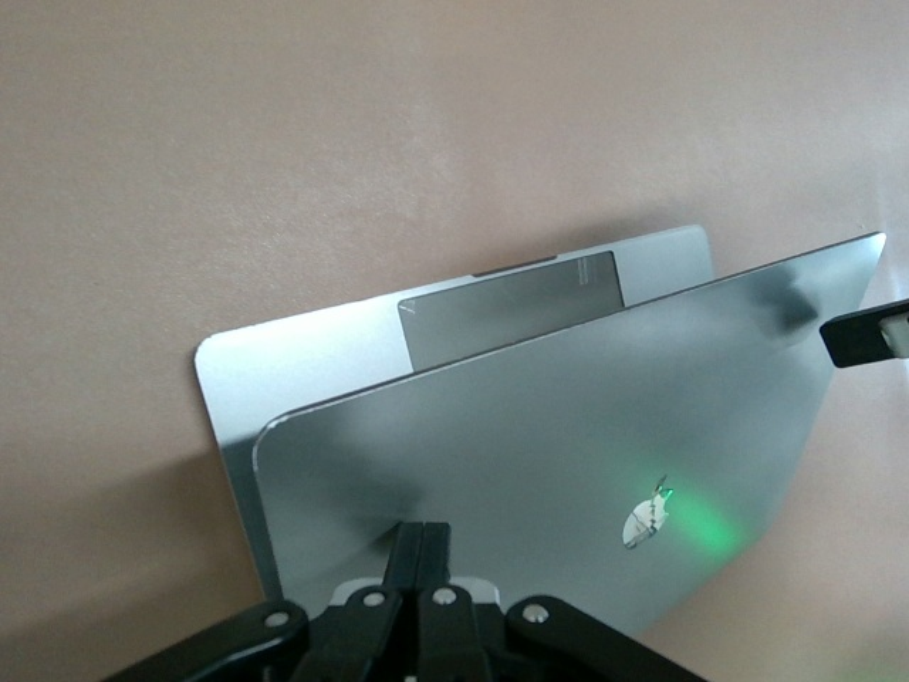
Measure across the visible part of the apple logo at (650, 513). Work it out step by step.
True size ~ 3.6 cm
Edges: (624, 542), (673, 490)
Size in pixels = sqrt((673 - 624)**2 + (542 - 490)**2) = 71 px
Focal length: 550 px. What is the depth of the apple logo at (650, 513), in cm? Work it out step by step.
Distance from the camera = focal length * true size / size in pixels = 550 * 3.6 / 71 = 27.9 cm
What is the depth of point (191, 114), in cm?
20.6
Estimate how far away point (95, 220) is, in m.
0.190
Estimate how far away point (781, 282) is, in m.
0.261
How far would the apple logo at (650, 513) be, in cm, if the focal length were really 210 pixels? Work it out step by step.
Distance from the camera = focal length * true size / size in pixels = 210 * 3.6 / 71 = 10.6 cm
